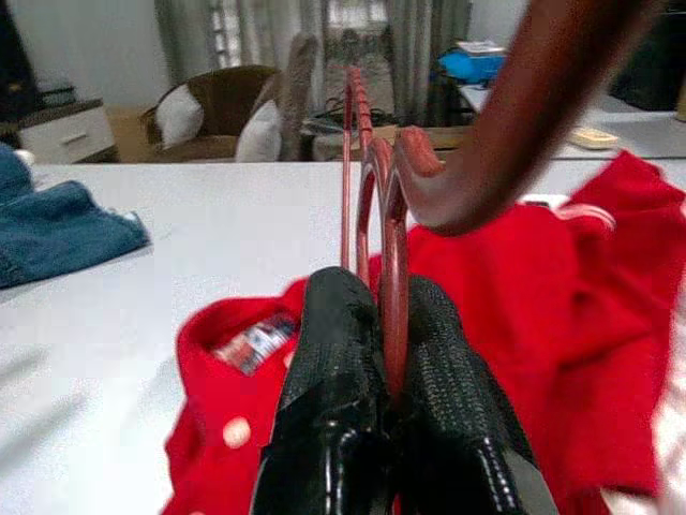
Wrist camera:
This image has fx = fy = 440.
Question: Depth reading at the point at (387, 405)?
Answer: 0.060 m

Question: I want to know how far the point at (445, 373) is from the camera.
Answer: 0.063 m

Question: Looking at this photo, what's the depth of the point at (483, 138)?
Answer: 0.057 m

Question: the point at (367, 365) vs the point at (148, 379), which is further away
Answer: The point at (148, 379)

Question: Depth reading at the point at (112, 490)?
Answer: 0.218 m

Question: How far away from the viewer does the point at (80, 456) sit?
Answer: 0.236 m

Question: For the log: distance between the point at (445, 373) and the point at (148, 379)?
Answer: 0.272 m

